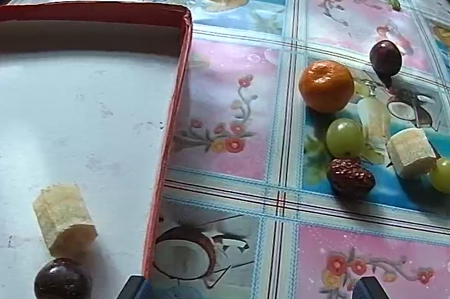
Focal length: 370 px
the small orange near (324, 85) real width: 0.04 m
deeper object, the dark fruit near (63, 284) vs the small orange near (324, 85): the small orange
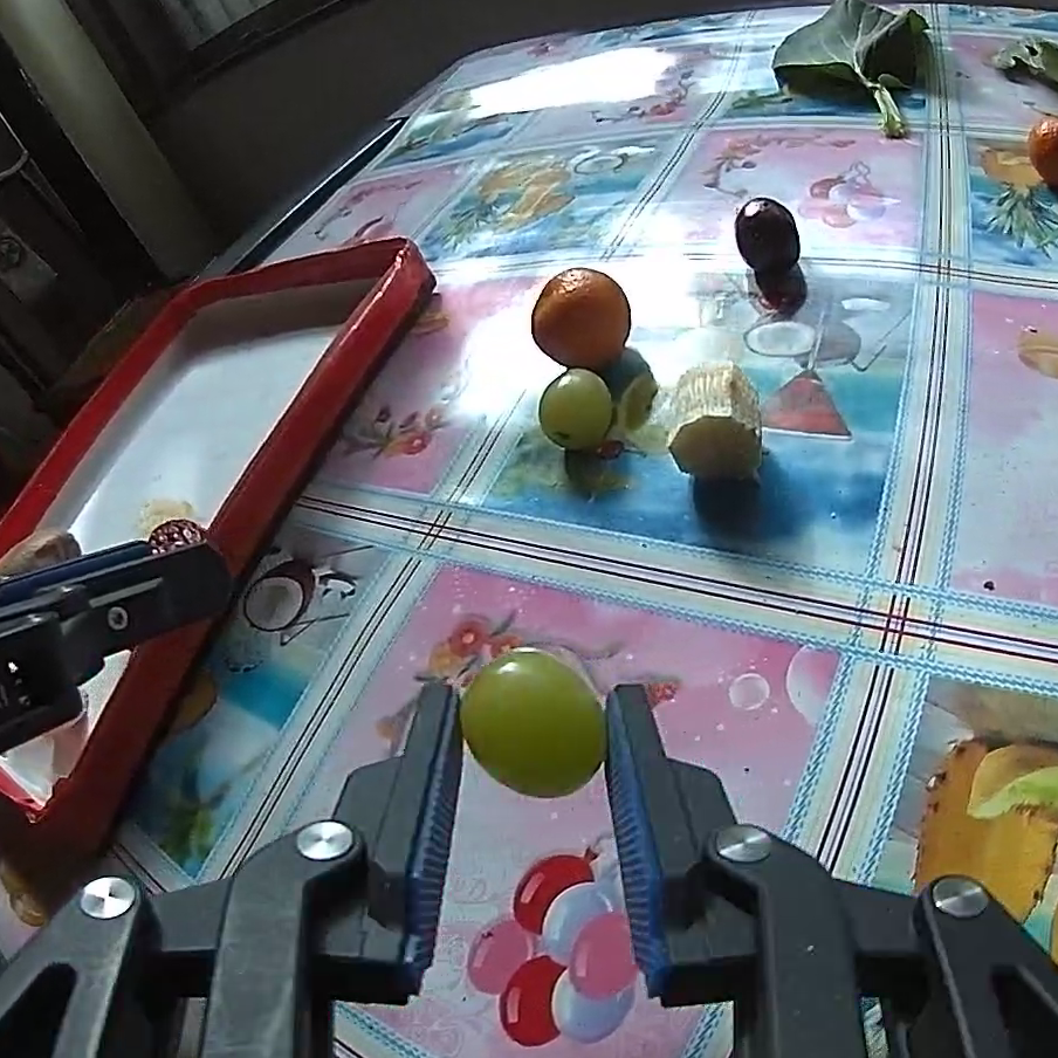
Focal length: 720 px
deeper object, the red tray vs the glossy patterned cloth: the red tray
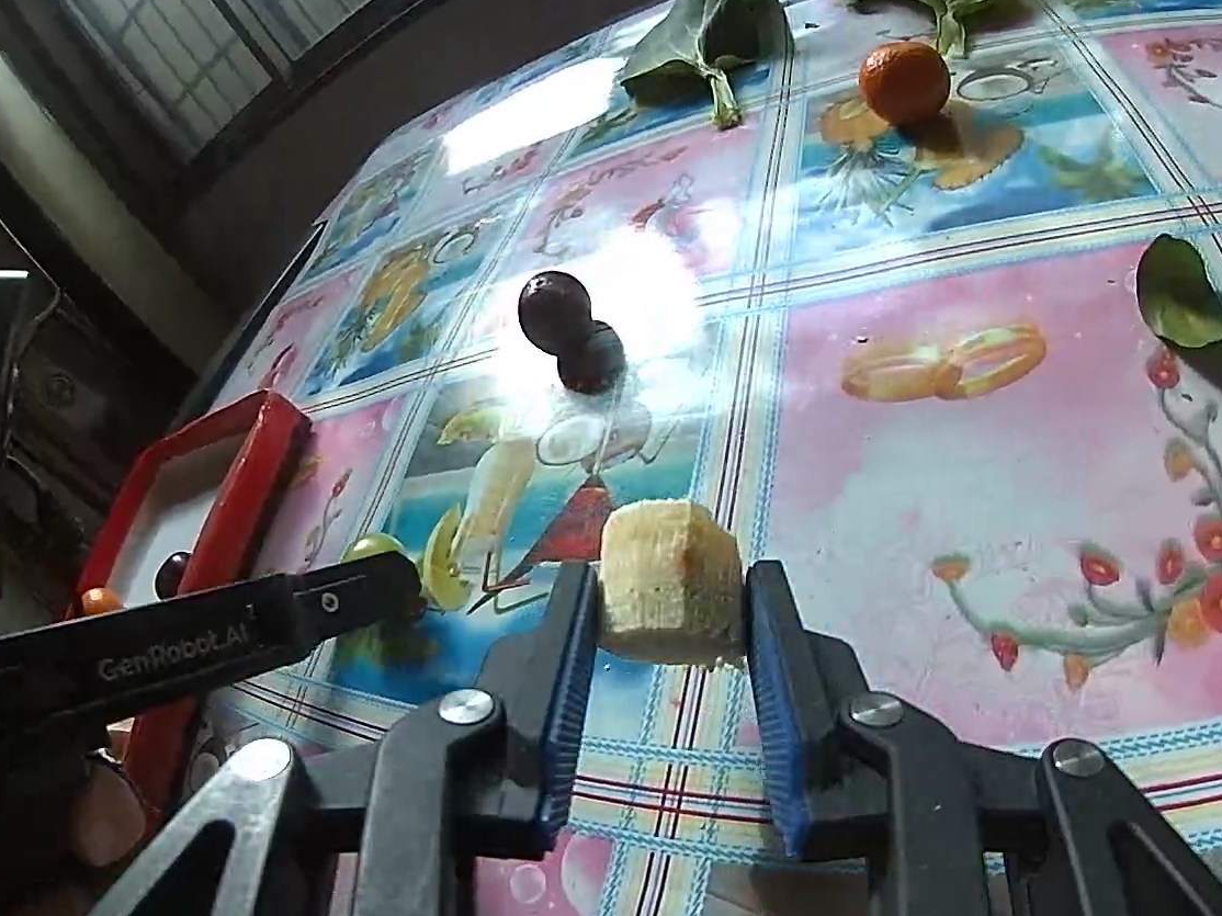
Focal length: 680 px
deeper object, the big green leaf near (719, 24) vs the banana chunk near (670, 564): the big green leaf
